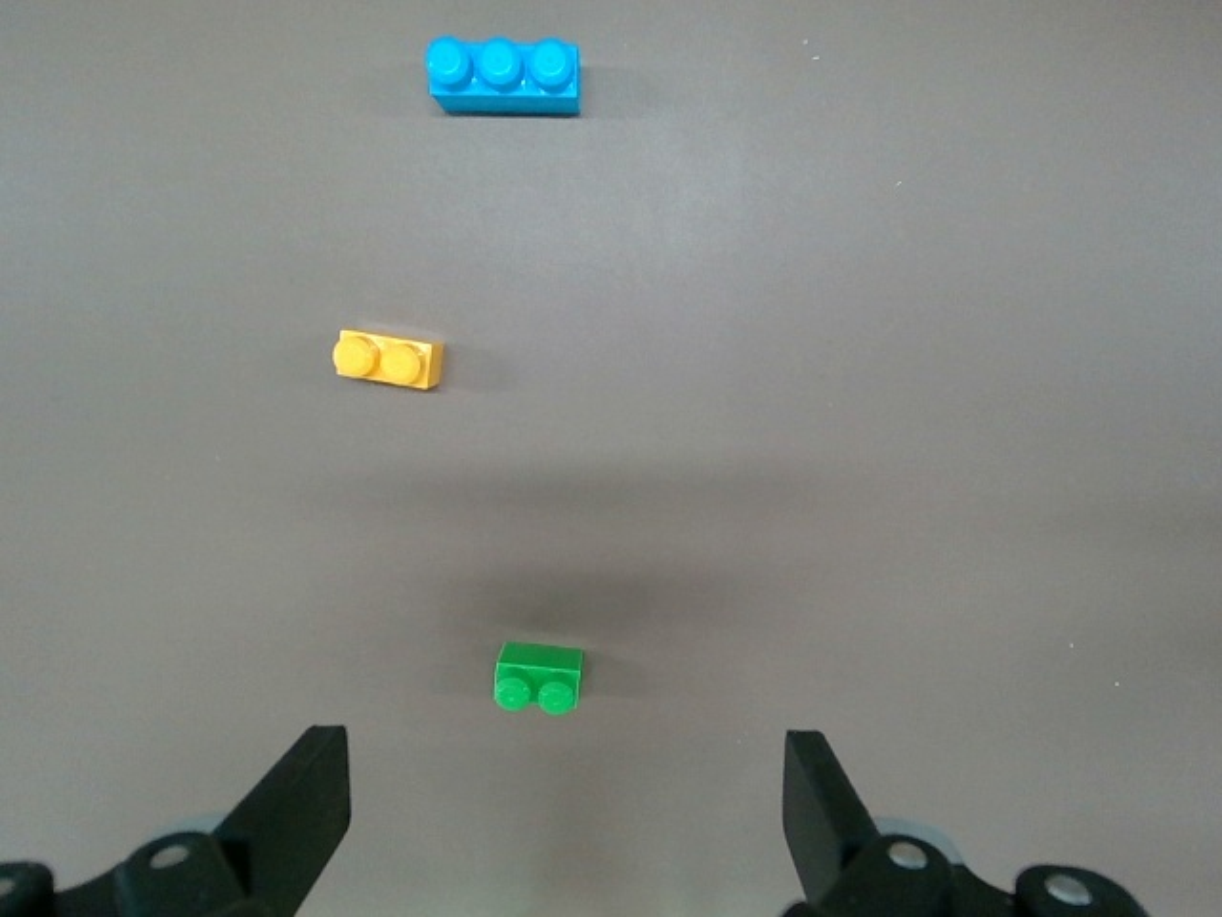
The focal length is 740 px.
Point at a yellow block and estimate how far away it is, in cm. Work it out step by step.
Position in the image: (375, 358)
Edges: (333, 351), (440, 367)
Apparent span = sqrt((440 - 333)^2 + (367 - 351)^2) = 108 px
True span ≈ 7.1 cm
Distance from the camera = focal length * true span / apparent span = 740 * 7.1 / 108 = 48.6 cm
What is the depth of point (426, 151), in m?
0.509
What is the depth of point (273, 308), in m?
0.532
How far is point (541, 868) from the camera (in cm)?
63.5
